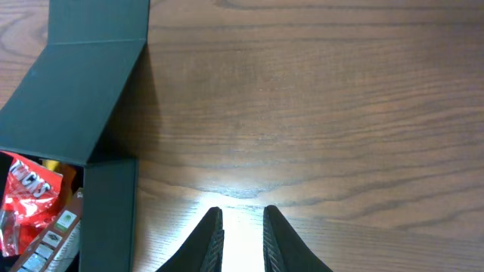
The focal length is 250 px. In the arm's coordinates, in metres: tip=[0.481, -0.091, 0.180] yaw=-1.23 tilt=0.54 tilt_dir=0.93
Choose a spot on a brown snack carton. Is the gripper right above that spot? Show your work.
Brown snack carton: pixel (49, 254)
Going straight down, the gripper lands at: (293, 168)
Error right in the image: about -0.248 m
Error up in the image: about -0.095 m
Image right, in the arm's axes = (cos(yaw), sin(yaw)) = (cos(-1.23), sin(-1.23)) = (0.334, -0.942)
Image up, in the arm's axes = (-sin(yaw), cos(yaw)) = (0.942, 0.334)
Move = error right * image right + error up * image up = -0.248 * (0.334, -0.942) + (-0.095) * (0.942, 0.334) = (-0.172, 0.202) m
New position = tip + move = (0.481, -0.091) + (-0.172, 0.202) = (0.309, 0.111) m
Length of the move = sqrt((-0.172)^2 + 0.202^2) = 0.265 m
Lined up (within 0.02 m)? 0.265 >= 0.02, so no
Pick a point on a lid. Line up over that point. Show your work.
Lid: pixel (56, 112)
Going straight down, the gripper lands at: (293, 168)
Error right in the image: about -0.296 m
Error up in the image: about 0.065 m
Image right, in the arm's axes = (cos(yaw), sin(yaw)) = (cos(-1.23), sin(-1.23)) = (0.334, -0.942)
Image up, in the arm's axes = (-sin(yaw), cos(yaw)) = (0.942, 0.334)
Move = error right * image right + error up * image up = -0.296 * (0.334, -0.942) + 0.065 * (0.942, 0.334) = (-0.038, 0.301) m
New position = tip + move = (0.481, -0.091) + (-0.038, 0.301) = (0.443, 0.210) m
Length of the move = sqrt((-0.038)^2 + 0.301^2) = 0.303 m
Lined up to begin with (within 0.02 m)? 0.303 >= 0.02, so no
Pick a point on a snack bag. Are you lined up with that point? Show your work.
Snack bag: pixel (31, 203)
Going straight down, the gripper lands at: (293, 168)
Error right in the image: about -0.314 m
Error up in the image: about -0.051 m
Image right, in the arm's axes = (cos(yaw), sin(yaw)) = (cos(-1.23), sin(-1.23)) = (0.334, -0.942)
Image up, in the arm's axes = (-sin(yaw), cos(yaw)) = (0.942, 0.334)
Move = error right * image right + error up * image up = -0.314 * (0.334, -0.942) + (-0.051) * (0.942, 0.334) = (-0.153, 0.279) m
New position = tip + move = (0.481, -0.091) + (-0.153, 0.279) = (0.328, 0.188) m
Length of the move = sqrt((-0.153)^2 + 0.279^2) = 0.318 m
Lined up (within 0.02 m)? 0.318 >= 0.02, so no
